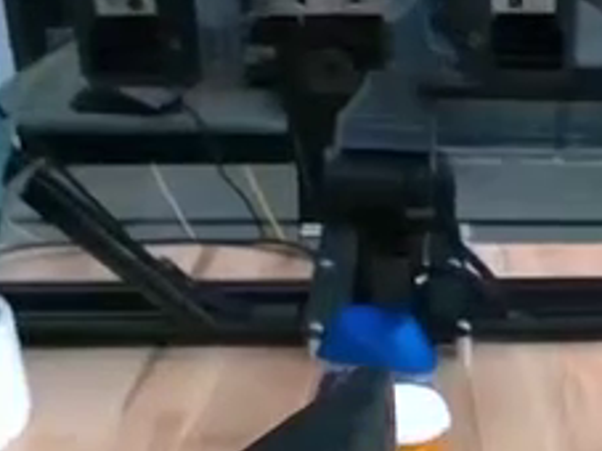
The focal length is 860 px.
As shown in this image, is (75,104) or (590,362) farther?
(75,104)

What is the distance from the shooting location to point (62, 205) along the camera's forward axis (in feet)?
2.077

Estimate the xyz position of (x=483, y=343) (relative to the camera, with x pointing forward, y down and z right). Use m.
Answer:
(0.629, 0.088, 0.137)

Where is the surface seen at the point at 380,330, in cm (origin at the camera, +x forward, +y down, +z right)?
(48.7, 5.9, 4.6)

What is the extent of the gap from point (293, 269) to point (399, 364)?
0.890ft

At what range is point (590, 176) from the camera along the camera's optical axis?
10.794 ft

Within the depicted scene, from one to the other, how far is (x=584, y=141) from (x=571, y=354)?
3040mm

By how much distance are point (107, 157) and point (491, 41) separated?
2.348ft

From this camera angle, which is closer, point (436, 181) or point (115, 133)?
point (436, 181)

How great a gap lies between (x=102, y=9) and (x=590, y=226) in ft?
8.871

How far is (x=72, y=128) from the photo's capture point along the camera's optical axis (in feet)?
3.172

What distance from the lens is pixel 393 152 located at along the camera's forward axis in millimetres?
586

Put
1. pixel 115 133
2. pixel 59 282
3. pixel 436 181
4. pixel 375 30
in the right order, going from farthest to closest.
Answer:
pixel 115 133
pixel 59 282
pixel 436 181
pixel 375 30

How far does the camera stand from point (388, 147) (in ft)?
1.920

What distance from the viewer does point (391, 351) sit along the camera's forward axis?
47.9 centimetres

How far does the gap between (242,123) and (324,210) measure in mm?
406

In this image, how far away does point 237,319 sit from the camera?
65.4 centimetres

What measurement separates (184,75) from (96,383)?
0.346 m

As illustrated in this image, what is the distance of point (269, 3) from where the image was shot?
317 millimetres

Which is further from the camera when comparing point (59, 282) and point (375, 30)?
point (59, 282)

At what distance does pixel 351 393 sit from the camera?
0.096 metres

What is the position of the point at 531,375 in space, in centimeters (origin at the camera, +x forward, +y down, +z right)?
(58.6, 10.6, 16.2)

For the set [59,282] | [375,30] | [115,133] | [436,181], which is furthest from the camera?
[115,133]
